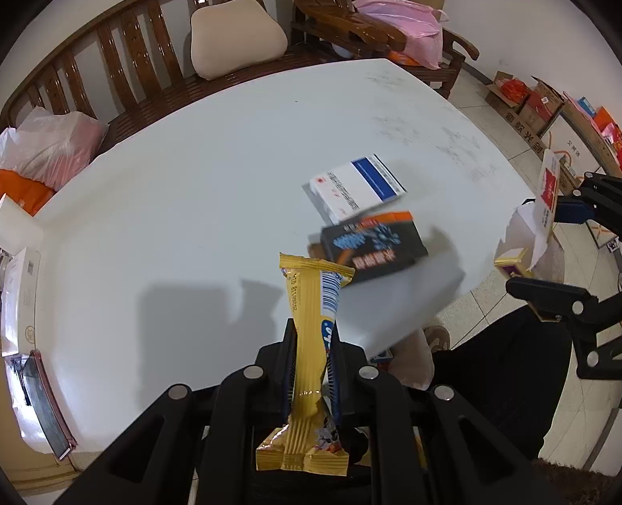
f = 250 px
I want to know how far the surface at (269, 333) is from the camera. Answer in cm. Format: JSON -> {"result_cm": 20.3}
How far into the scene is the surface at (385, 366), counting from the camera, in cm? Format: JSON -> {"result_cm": 57.9}
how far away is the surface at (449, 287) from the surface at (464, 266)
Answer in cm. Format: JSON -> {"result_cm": 3.3}
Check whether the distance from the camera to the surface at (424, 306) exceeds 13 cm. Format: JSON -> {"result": true}
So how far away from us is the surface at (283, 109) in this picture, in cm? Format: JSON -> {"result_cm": 32.7}
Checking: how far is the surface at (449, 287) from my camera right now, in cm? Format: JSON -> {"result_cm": 22.1}
